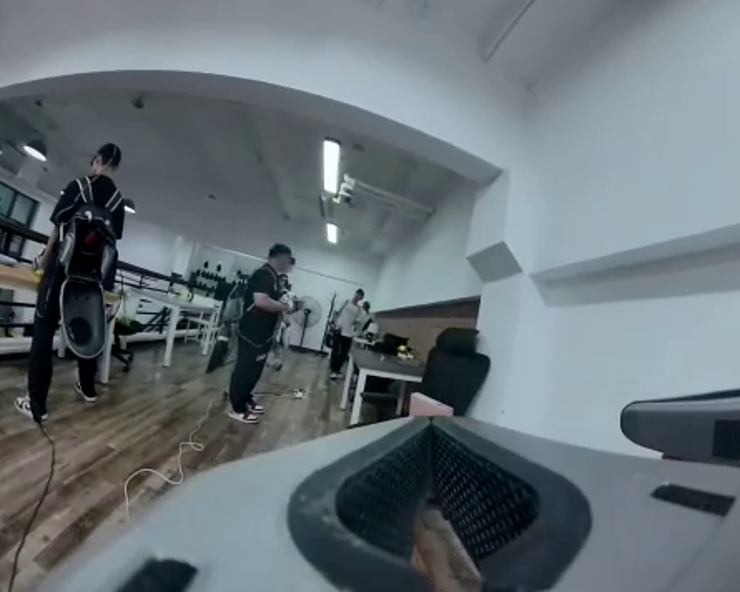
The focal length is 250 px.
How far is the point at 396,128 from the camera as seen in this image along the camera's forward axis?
1278 millimetres

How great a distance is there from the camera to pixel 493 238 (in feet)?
4.145

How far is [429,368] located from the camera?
5.162 feet

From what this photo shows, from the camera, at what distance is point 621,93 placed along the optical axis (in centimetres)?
60.9

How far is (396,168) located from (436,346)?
2.657 metres

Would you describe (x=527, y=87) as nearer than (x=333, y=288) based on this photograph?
Yes

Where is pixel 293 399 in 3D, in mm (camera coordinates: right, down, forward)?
(-910, 1186, 2818)

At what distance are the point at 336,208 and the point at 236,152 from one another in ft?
6.146

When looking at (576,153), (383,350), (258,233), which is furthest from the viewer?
(258,233)

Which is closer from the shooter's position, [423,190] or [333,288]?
[423,190]

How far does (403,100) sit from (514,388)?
1.716 meters

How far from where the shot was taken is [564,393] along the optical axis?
0.883 metres

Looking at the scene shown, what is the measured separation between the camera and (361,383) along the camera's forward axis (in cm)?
185.8

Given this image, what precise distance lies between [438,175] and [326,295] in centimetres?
334.0

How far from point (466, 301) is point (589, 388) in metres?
1.319

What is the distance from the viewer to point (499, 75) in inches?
54.82

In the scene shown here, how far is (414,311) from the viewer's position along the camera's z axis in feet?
11.214

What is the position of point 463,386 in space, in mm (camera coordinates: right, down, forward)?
(509, 520, 1296)

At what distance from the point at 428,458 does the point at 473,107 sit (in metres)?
1.898

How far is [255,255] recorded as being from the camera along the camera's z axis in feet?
17.025

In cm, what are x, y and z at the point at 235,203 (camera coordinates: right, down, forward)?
(-297.8, -195.8, 517.5)

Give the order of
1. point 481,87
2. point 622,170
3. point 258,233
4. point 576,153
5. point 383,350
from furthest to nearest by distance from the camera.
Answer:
point 258,233, point 383,350, point 481,87, point 576,153, point 622,170

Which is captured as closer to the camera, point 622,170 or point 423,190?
point 622,170
